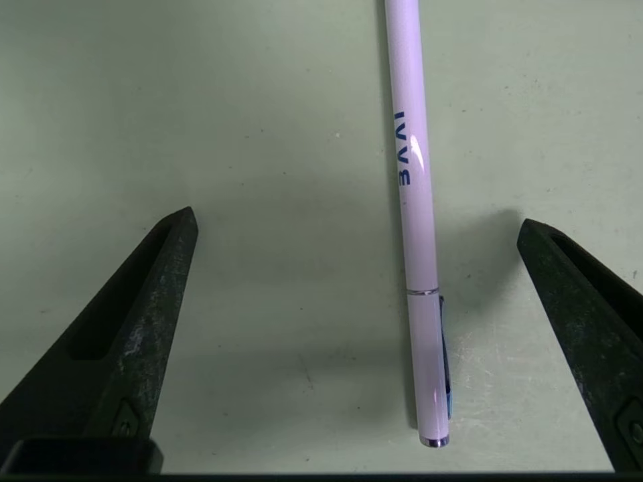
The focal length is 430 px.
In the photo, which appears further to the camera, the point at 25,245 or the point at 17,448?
the point at 25,245

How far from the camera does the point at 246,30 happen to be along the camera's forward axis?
116mm

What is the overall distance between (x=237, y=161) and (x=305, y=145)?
19mm

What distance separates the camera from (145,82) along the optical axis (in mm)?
116

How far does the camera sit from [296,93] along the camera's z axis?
11.9 cm

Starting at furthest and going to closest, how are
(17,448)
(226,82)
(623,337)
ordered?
(226,82), (623,337), (17,448)

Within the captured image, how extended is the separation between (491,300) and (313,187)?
6.3 cm

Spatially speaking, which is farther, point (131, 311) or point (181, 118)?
point (181, 118)

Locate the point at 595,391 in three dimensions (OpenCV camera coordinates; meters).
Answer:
(0.056, 0.031, 0.087)

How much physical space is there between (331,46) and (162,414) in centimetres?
11.7

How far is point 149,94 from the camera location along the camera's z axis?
11.7cm

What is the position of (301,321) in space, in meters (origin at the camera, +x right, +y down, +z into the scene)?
(-0.006, 0.024, 0.127)

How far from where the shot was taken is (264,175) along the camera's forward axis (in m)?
0.122

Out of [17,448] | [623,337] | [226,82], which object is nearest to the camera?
[17,448]

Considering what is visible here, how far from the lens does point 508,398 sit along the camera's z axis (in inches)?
5.20

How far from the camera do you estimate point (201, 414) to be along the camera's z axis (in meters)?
0.128

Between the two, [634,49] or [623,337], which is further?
[634,49]

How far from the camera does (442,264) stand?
0.421 feet

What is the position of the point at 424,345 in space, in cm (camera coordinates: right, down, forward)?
(3.0, 3.0, 12.5)

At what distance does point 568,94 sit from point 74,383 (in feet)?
0.450

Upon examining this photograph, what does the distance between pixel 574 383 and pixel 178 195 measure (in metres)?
0.132

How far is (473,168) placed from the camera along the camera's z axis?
0.123 m

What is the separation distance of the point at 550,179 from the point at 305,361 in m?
0.089
